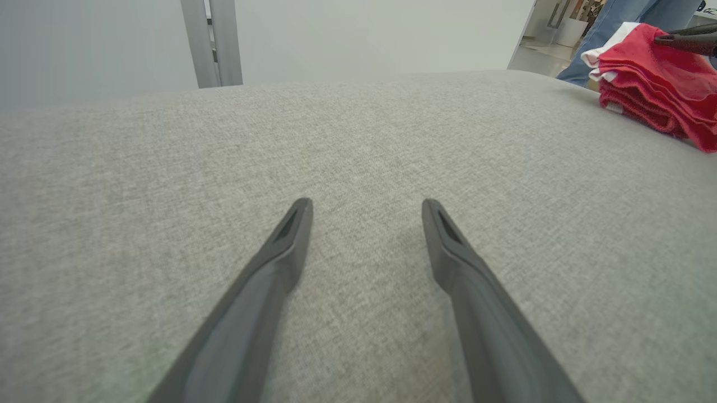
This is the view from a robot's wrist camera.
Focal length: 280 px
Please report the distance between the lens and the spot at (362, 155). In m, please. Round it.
Around 0.14m.
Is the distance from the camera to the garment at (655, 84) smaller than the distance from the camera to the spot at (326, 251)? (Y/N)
N
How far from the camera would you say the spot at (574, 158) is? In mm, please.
Estimated at 186mm.
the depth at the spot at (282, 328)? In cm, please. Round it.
I'd say 7cm.
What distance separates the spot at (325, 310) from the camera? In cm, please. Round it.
It's roughly 8cm from the lens.
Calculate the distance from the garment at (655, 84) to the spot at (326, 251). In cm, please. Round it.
Best guess: 39cm.
